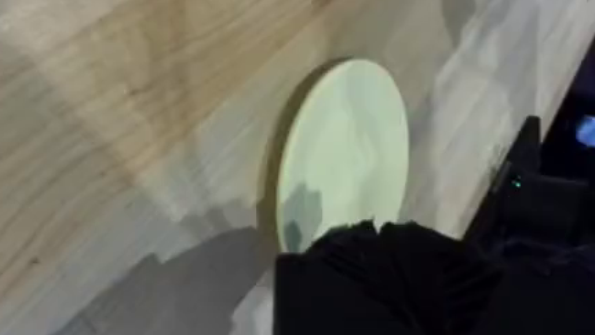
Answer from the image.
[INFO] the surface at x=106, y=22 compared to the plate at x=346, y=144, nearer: the surface at x=106, y=22
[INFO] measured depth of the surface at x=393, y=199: 29.1 centimeters
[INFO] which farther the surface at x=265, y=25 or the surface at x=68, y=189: the surface at x=265, y=25
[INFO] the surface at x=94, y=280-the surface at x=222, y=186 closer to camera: the surface at x=94, y=280
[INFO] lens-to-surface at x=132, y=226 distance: 15.6 centimeters
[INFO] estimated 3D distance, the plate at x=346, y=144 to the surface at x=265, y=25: 7.5 centimeters
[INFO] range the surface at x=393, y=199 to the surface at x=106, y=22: 19.4 centimeters
